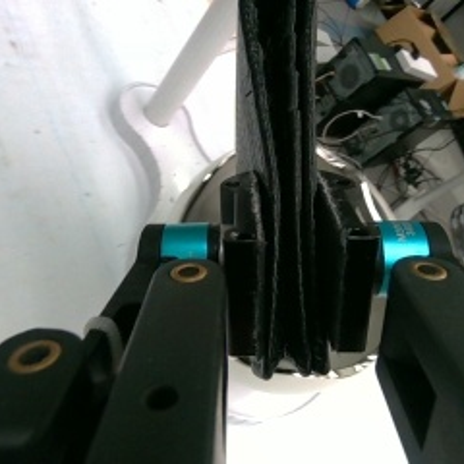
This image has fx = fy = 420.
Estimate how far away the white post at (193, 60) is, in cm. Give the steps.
Actual size ≈ 1.9 cm
Endpoints: (180, 52), (206, 69)
Apparent size = √((206 − 180)² + (69 − 52)²) = 31 px
Depth = focal length × actual size / apparent size = 420 × 1.9 / 31 = 25.7 cm
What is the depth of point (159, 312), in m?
0.06
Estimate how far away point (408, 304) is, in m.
0.07
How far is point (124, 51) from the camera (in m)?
0.34
